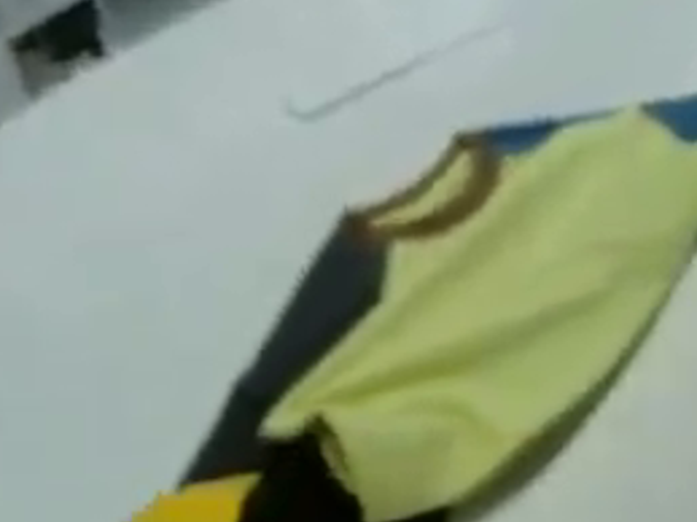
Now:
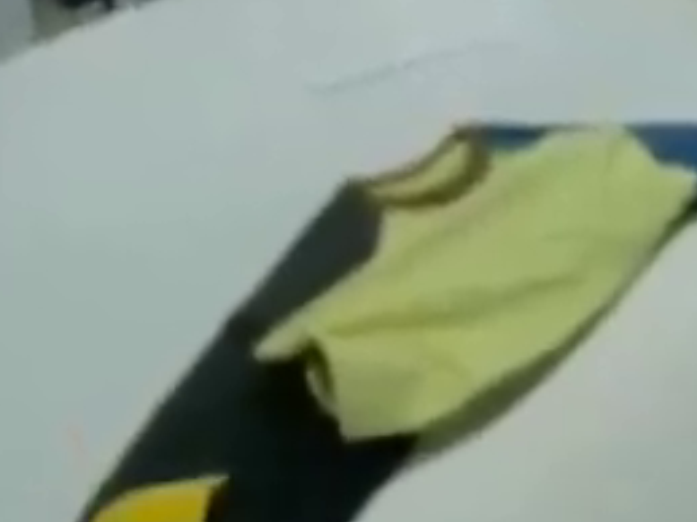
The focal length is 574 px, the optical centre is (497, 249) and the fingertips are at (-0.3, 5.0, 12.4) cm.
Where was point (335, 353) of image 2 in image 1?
[346, 426]
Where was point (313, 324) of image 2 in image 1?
[320, 390]
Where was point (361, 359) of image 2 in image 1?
[377, 428]
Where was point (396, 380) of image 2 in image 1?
[419, 448]
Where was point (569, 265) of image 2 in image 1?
[598, 279]
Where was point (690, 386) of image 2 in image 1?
out of view
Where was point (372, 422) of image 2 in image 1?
[397, 502]
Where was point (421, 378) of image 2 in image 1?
[446, 441]
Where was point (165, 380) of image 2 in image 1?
[172, 469]
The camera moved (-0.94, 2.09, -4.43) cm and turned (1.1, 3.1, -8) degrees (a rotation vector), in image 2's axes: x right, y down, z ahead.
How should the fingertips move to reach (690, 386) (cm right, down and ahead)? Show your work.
Same point in image 1: out of view, so can't triangulate
Depth ≈ 31.9 cm
Right of the camera ≈ 11.4 cm
Down from the camera ≈ 8.1 cm
Offset = (right, down, depth) - fingertips = (11.4, 8.1, 31.9) - (-0.3, 5.0, 12.4) = (11.7, 3.1, 19.5) cm
Between the fingers? no
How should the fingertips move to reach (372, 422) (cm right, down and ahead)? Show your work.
Same point in image 1: (397, 502)
Lens distortion: too large to triangulate
Depth ≈ 25.9 cm
Right of the camera ≈ -5.9 cm
Down from the camera ≈ 8.2 cm
Offset = (right, down, depth) - fingertips = (-5.9, 8.2, 25.9) - (-0.3, 5.0, 12.4) = (-5.6, 3.2, 13.5) cm
Between the fingers? no
